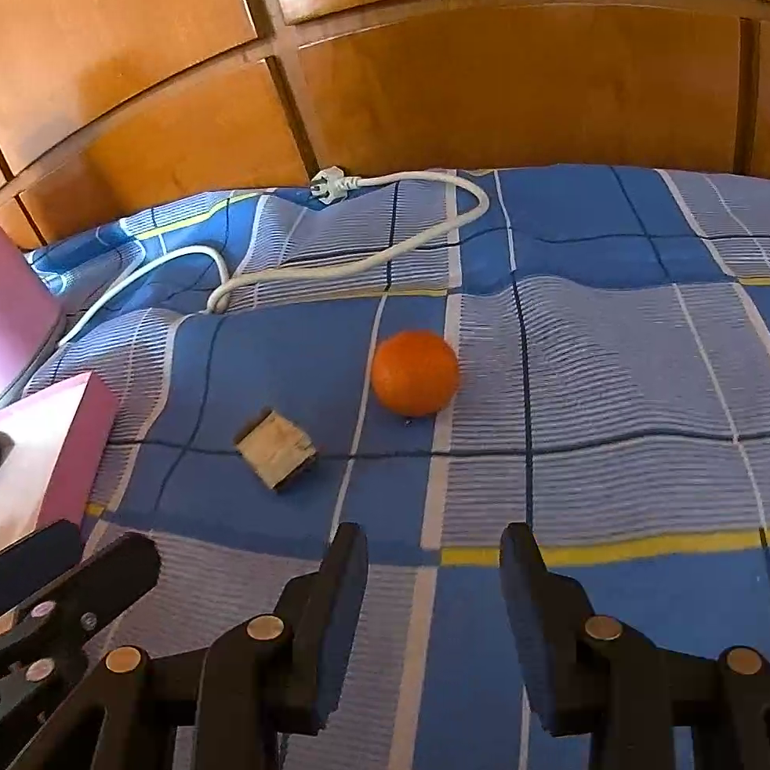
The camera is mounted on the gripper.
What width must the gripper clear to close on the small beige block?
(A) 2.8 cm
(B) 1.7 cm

A

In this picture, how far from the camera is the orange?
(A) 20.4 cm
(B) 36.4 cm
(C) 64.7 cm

A

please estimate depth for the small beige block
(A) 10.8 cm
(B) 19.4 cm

B

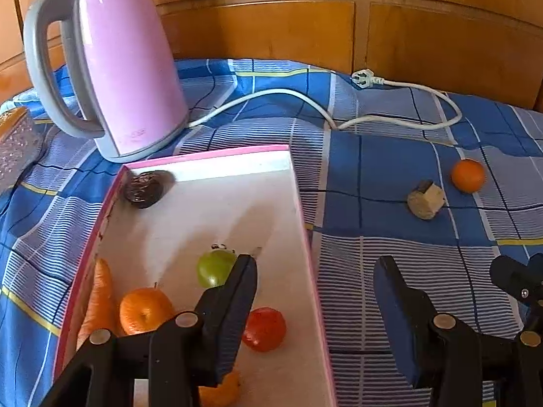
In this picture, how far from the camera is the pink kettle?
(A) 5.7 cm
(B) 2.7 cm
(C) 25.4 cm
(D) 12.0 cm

C

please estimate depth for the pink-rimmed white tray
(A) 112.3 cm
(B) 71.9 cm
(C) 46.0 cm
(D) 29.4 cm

D

